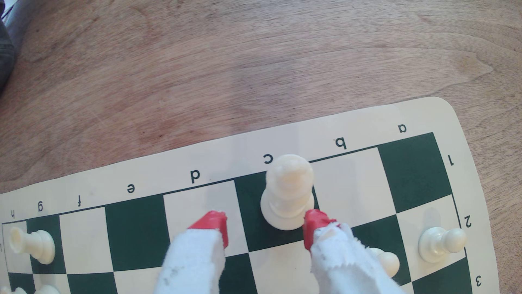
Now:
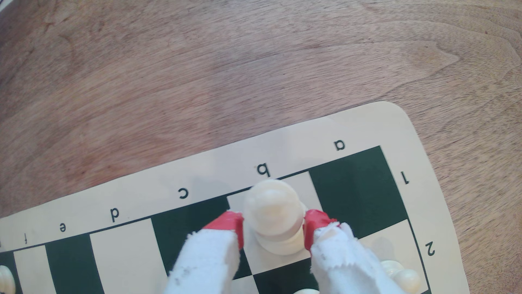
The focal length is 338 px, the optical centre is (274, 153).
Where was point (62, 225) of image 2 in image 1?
[130, 186]
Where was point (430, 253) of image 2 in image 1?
[467, 225]
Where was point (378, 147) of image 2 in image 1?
[432, 133]
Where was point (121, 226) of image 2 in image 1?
[200, 188]
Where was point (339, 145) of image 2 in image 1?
[402, 128]
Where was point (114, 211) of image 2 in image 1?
[195, 172]
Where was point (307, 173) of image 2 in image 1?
[376, 149]
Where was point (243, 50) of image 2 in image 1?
[322, 41]
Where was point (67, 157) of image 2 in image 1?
[145, 119]
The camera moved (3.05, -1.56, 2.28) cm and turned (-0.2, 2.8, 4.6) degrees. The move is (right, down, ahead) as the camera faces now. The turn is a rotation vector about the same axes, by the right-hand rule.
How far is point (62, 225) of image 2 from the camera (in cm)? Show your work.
Same point in image 1: (130, 186)
Lens distortion: too large to triangulate
Estimated depth ≈ 13.9 cm
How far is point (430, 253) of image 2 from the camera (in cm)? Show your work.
Same point in image 1: (467, 225)
Lens distortion: too large to triangulate
Estimated depth ≈ 13.5 cm
